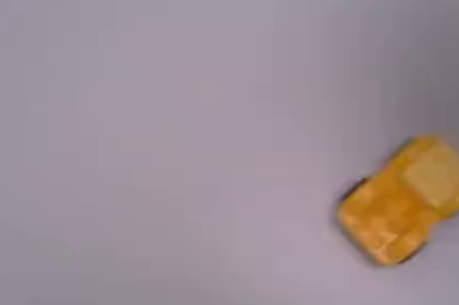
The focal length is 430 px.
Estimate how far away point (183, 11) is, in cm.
35.6
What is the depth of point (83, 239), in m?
0.31
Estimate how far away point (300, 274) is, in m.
0.30
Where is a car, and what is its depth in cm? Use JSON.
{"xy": [400, 203], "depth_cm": 28.9}
